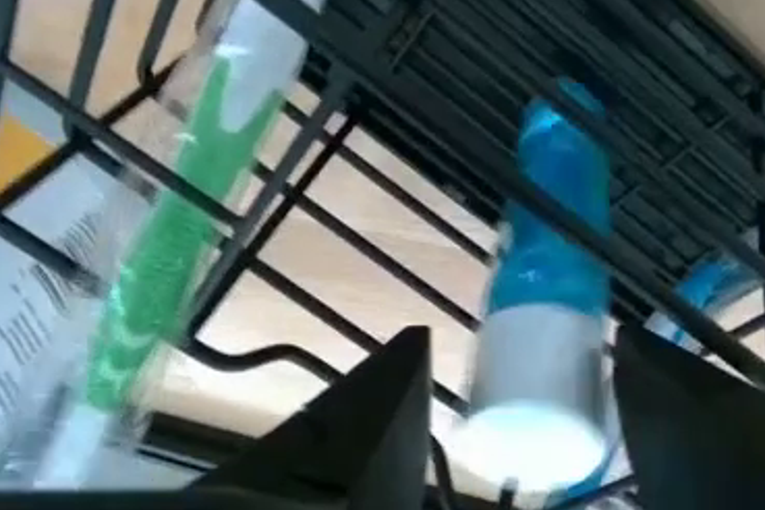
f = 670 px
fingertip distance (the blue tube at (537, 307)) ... 0.8 cm
